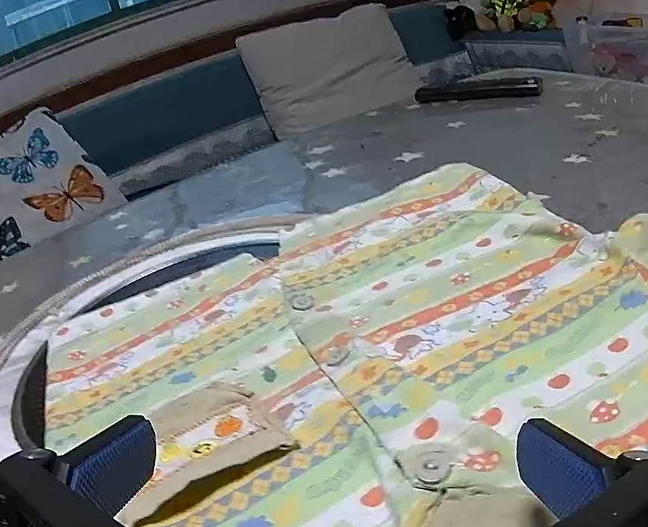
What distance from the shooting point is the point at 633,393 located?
7.47 inches

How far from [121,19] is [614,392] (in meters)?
2.648

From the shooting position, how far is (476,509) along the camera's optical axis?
160 mm

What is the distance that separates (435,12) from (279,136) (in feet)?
2.913

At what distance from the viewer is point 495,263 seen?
11.99 inches

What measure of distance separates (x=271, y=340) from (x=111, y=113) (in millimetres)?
1708

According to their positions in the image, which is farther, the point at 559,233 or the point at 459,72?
the point at 459,72

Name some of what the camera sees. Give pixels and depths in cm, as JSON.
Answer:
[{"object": "round white-rimmed mat", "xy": [7, 360], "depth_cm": 36.1}, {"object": "star-patterned grey table", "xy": [599, 132], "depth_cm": 46.6}, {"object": "black remote", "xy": [478, 88], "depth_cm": 66.0}]

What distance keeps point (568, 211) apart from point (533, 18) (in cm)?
189.8

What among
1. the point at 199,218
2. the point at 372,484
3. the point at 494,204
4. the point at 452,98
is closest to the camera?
the point at 372,484

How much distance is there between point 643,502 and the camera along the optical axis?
73mm

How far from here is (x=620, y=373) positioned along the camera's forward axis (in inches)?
7.94

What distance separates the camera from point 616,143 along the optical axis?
1.431ft

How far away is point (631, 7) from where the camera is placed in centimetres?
155.7

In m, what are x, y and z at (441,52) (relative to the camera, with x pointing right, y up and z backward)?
(0.472, 0.862, -2.161)

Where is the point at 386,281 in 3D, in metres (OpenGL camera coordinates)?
(0.036, -0.010, -0.321)

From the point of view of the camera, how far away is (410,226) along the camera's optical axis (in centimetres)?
37.3
